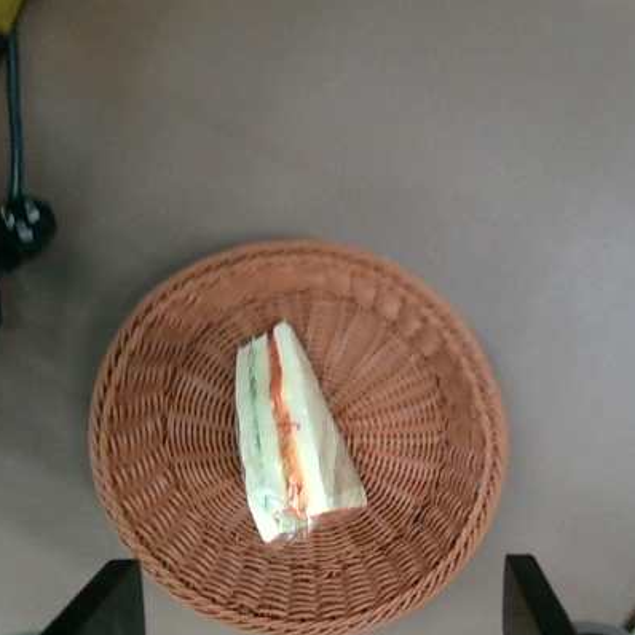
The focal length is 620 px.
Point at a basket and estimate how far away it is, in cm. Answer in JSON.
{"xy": [176, 498], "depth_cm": 48.1}
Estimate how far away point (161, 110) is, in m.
0.445
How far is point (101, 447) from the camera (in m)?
0.433
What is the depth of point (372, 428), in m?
0.469
